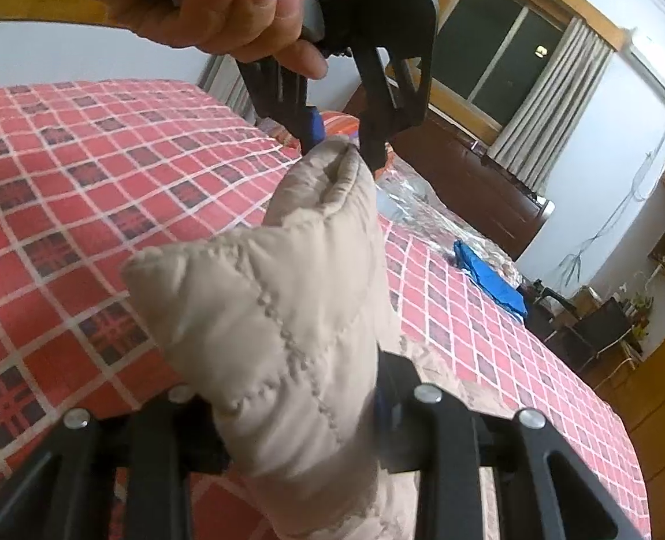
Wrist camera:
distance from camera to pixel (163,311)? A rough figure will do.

It's 6 cm away.

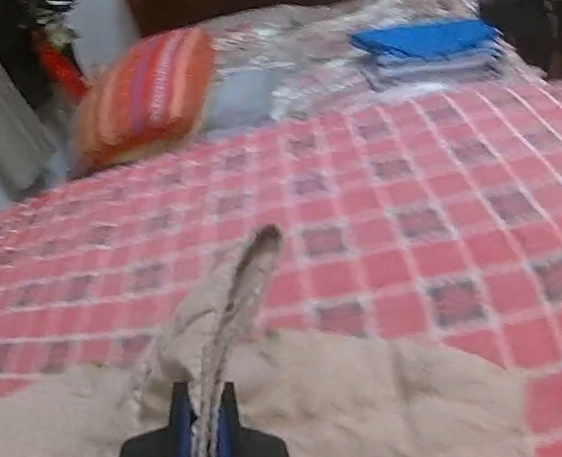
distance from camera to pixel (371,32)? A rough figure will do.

It's 168 cm away.

